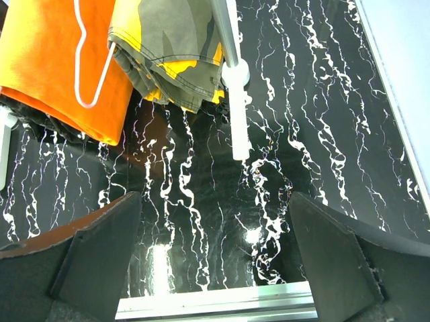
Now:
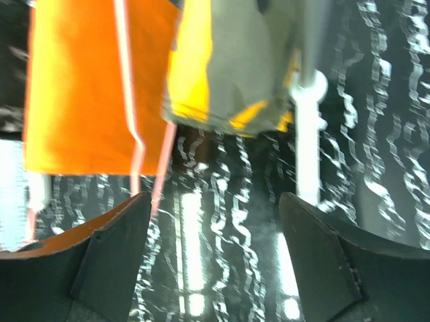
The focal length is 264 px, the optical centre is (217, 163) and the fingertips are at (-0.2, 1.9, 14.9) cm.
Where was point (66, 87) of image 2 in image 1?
[33, 29]
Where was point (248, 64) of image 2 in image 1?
[173, 19]
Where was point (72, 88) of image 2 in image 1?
[38, 32]
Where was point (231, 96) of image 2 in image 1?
[161, 41]
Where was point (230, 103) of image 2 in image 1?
[161, 47]
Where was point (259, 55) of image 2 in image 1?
[182, 16]
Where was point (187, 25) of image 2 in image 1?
out of view
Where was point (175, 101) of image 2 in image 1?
[115, 26]
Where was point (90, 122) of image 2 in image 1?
[50, 63]
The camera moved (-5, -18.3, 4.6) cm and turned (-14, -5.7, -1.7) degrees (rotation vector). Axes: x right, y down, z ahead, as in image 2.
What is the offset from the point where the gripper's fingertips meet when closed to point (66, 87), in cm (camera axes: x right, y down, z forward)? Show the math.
Same point in image 1: (33, 29)
Lens distortion: small
Corrected for the turn = (33, 29) rotated by (14, 5.7, 1.7) degrees = (48, -58)
Parallax in y = -58 − 87 = -145 px
Pixels from centre = -58 − 163 = -221 px
Depth = (focal length × move down − pixels from centre × move ahead) ÷ parallax = (264 × (-18.3) − (-221) × 4.6) ÷ (-145) = (-4831.2 − (-1016.6)) ÷ (-145) = -3814.6 ÷ (-145) = 26.3 cm
Right of the camera ≈ -15.2 cm
Down from the camera ≈ -7.7 cm
Offset = (right, down, depth) − fingertips = (-15.2, -7.7, 26.3) − (-0.2, 1.9, 14.9) = (-15.0, -9.6, 11.4) cm
If I closed now, would that point be between the fingertips? no
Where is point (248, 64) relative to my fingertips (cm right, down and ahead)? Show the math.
Same point in image 1: (173, 19)
Lens distortion: small
Corrected for the turn = (173, 19) rotated by (14, 5.7, 1.7) degrees = (200, -78)
Parallax in y = -78 − 64 = -142 px
Pixels from centre = -78 − 163 = -241 px
Depth = (focal length × move down − pixels from centre × move ahead) ÷ parallax = (264 × (-18.3) − (-241) × 4.6) ÷ (-142) = (-4831.2 − (-1108.6)) ÷ (-142) = -3722.6 ÷ (-142) = 26.2 cm
Right of the camera = (x − centre x) × depth ÷ focal length = (248 − 217) × 26.2 ÷ 264 = 3.1 cm
Down from the camera = (y − centre y) × depth ÷ focal length = (64 − 163) × 26.2 ÷ 264 = -9.8 cm
Offset = (right, down, depth) − fingertips = (3.1, -9.8, 26.2) − (-0.2, 1.9, 14.9) = (3.3, -11.7, 11.3) cm
If I closed now, would that point be between the fingertips? no
